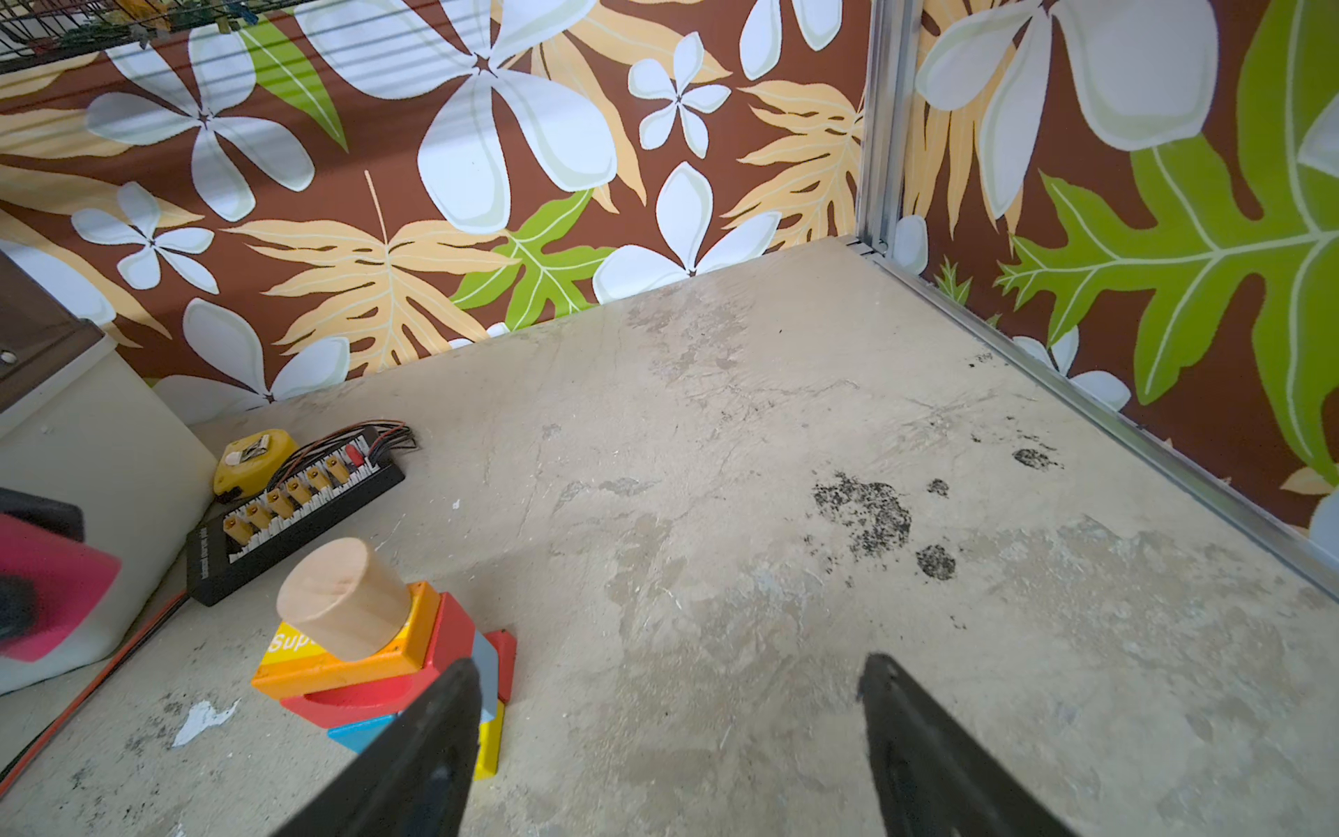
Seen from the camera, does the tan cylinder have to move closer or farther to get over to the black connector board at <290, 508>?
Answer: farther
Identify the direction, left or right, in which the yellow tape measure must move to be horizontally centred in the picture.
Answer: right
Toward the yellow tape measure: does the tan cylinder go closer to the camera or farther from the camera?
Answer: farther
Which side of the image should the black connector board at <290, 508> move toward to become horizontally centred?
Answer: right
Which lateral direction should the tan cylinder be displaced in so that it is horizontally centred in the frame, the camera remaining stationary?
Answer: right
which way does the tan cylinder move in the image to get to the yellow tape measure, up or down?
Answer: up
